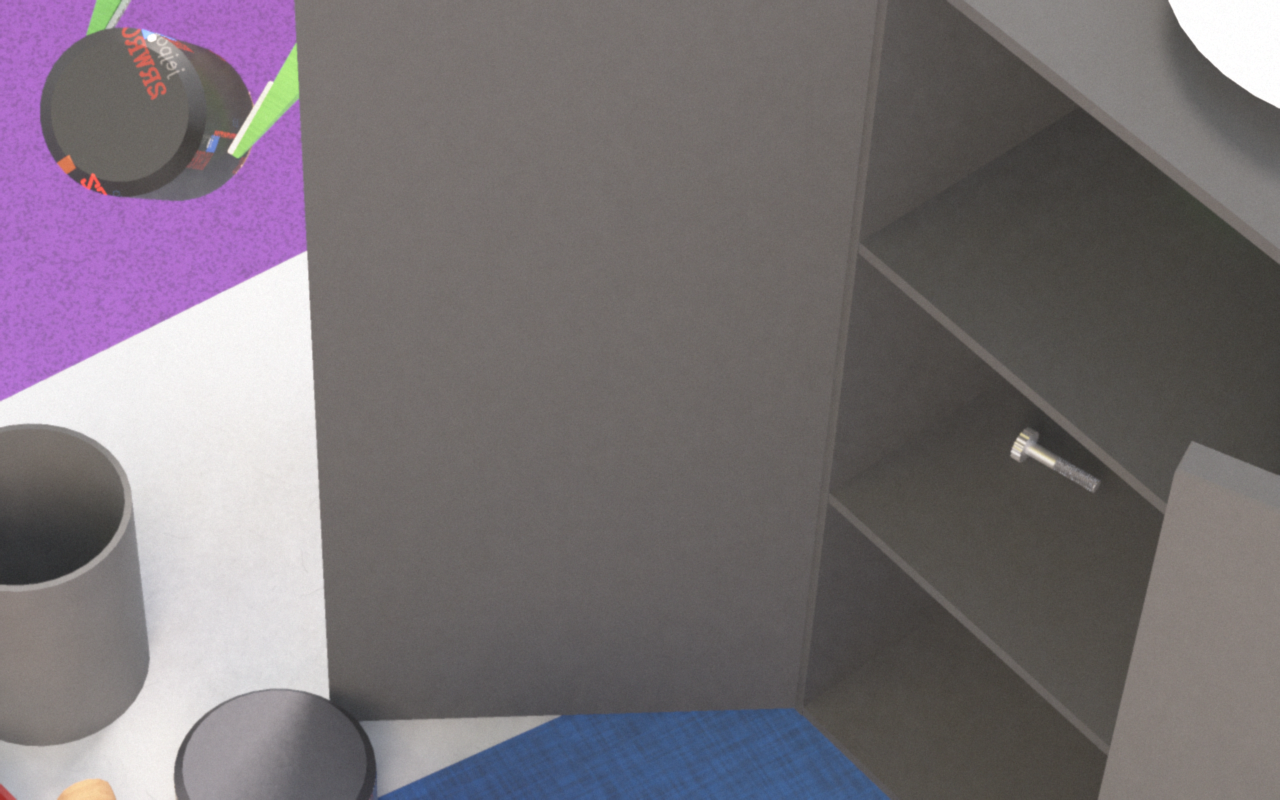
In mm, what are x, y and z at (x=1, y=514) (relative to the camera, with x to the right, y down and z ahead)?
(-277, 50, 1570)

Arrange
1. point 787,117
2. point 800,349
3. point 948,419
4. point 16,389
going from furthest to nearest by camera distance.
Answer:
point 16,389, point 948,419, point 800,349, point 787,117

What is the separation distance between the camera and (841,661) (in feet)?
5.177

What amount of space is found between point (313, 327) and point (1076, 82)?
1.081ft

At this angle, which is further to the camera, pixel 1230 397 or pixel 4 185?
pixel 4 185

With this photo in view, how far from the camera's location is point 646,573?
1.504m

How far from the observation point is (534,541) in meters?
1.483

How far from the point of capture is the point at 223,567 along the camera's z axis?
1627mm

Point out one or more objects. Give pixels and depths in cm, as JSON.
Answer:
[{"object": "jar", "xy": [144, 115], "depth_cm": 144.7}]

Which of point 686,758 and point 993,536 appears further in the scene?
point 686,758

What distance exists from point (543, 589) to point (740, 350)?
0.166 m

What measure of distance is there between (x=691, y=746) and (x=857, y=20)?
0.419m

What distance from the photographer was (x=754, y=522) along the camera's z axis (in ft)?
4.863

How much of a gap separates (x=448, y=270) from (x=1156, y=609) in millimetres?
336

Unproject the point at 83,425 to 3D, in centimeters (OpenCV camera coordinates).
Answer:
(-25.8, 1.2, 167.8)

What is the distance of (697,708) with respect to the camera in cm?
158.0

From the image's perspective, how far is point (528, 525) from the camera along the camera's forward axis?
1474 mm

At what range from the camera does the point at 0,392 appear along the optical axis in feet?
9.205
